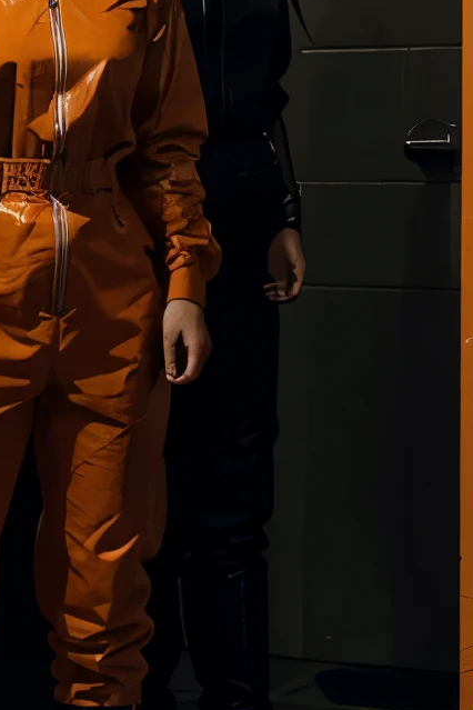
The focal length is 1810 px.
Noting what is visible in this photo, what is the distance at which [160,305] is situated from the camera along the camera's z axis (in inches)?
109

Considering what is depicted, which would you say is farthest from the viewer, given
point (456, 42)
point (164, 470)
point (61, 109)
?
point (456, 42)

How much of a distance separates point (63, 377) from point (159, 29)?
22.3 inches

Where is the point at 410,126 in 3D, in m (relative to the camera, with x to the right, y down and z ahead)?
(0.39, -0.51, 3.99)

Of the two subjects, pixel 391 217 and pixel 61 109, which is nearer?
pixel 61 109

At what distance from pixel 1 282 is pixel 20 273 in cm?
3

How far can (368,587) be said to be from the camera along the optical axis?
4.13 metres

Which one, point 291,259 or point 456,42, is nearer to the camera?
point 291,259

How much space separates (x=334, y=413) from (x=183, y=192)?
139 cm

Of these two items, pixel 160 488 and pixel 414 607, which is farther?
pixel 414 607

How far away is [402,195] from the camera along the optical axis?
4.02 metres

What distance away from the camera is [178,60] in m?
2.83

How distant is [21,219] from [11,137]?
13 cm

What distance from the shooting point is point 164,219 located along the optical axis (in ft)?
9.24

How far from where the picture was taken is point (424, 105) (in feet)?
13.1

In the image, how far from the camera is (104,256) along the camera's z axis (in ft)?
8.74

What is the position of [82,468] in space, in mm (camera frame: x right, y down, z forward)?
(-229, 168, 2702)

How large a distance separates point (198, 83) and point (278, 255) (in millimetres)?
557

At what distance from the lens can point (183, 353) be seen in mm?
2767

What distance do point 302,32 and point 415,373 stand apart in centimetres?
82

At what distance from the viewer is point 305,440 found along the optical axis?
4173 millimetres

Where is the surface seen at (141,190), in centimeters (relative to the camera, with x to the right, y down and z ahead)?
(-15, -26, 284)

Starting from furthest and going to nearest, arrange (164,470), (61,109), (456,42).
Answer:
1. (456,42)
2. (164,470)
3. (61,109)
